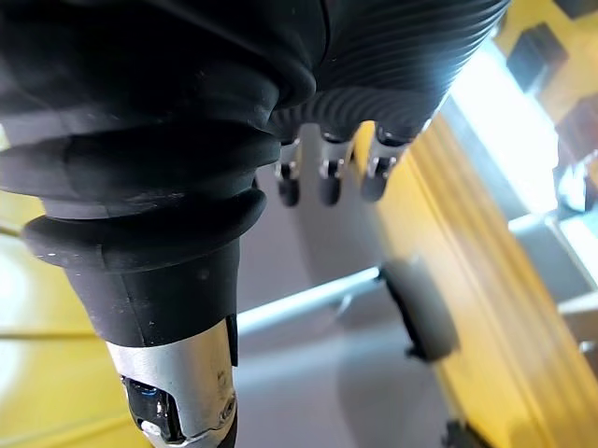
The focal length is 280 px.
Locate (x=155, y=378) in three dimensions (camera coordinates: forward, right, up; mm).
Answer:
(83, -40, -42)

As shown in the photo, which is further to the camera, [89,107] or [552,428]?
[552,428]

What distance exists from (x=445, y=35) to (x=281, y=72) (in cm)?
4.9

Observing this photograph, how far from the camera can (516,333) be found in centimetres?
24.3

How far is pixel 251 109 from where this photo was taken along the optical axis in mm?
66

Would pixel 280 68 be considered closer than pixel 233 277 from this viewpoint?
Yes

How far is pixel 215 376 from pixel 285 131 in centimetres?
9.7

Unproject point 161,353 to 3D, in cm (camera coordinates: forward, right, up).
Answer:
(8.0, -3.7, -3.4)

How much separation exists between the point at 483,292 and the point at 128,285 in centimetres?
29.2

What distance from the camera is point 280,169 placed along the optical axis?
156 mm

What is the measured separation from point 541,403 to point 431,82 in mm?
280

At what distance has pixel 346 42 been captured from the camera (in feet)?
0.250

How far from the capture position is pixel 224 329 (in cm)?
8.9

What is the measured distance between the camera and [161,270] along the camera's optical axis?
0.069 metres

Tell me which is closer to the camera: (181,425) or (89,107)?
(89,107)

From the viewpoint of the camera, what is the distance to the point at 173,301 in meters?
0.074

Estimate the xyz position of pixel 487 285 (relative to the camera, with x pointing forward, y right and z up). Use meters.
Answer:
(0.259, 0.181, -0.045)

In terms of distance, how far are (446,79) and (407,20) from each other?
1.35 inches

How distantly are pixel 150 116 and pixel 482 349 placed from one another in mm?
371

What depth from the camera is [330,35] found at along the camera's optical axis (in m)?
0.070

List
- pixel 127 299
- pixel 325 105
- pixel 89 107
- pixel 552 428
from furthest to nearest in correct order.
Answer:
pixel 552 428, pixel 325 105, pixel 127 299, pixel 89 107

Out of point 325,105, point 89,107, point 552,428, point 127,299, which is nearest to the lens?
point 89,107

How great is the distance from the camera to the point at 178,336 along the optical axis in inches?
3.13
